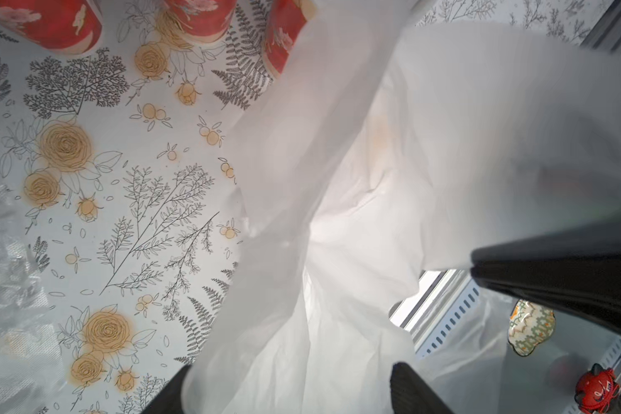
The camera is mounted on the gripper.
For the fingers to line up with the milk tea cups at 30,4, the hand should shift 148 mm to the left.
In the gripper's forward direction, the gap from the tips to the milk tea cups at 30,4 measures 131 mm.
